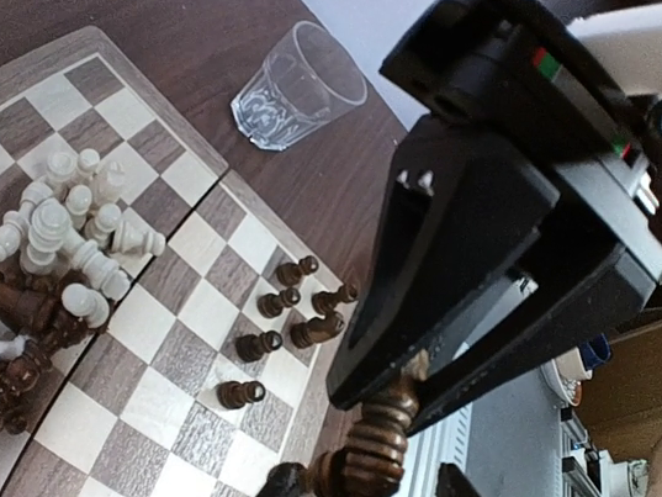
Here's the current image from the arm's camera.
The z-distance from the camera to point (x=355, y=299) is 0.27 meters.
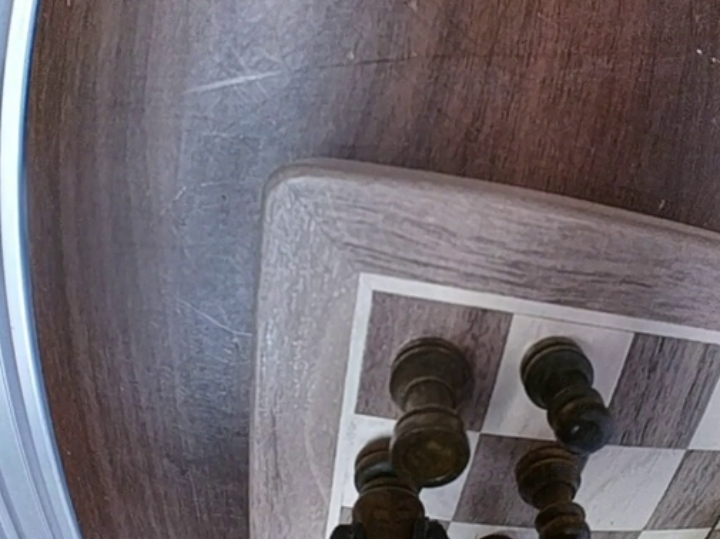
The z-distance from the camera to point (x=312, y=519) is 0.12 meters.
